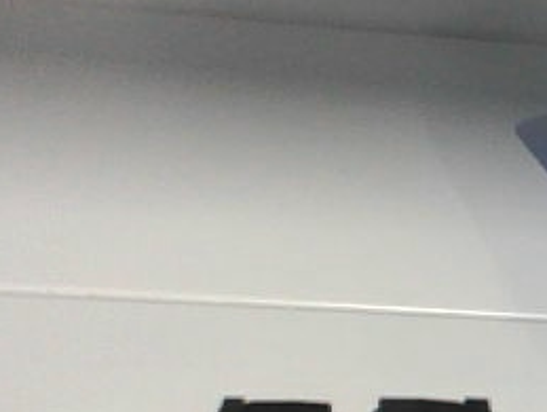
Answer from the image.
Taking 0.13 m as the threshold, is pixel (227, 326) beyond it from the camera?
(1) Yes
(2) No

1

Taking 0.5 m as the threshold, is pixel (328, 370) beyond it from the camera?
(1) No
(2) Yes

1

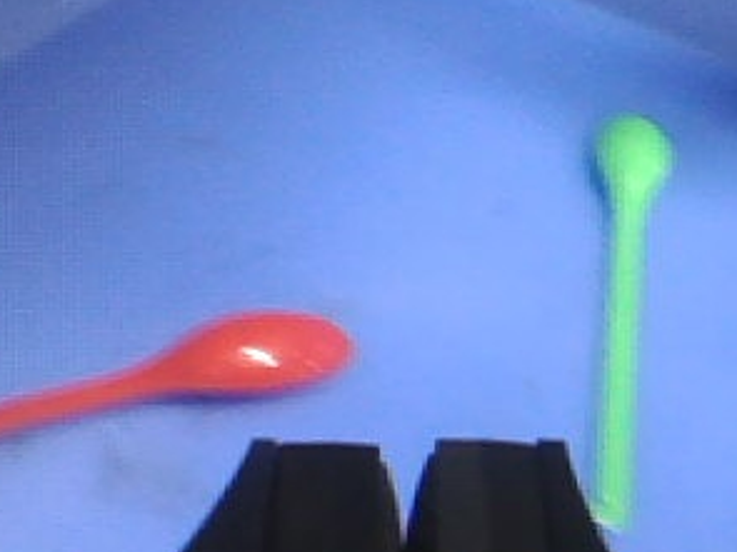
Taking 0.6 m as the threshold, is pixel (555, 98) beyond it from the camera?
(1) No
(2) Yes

1

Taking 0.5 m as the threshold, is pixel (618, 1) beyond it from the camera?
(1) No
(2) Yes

1

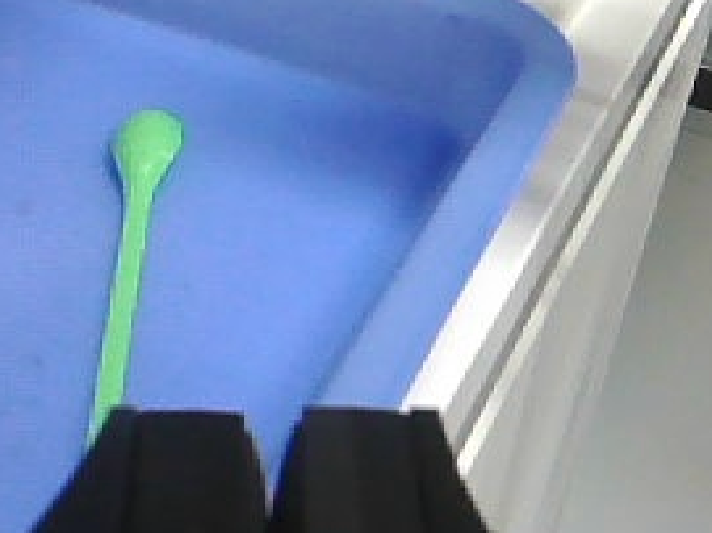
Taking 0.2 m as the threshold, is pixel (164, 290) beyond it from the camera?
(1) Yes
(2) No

1

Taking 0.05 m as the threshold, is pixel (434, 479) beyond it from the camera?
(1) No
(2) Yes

2

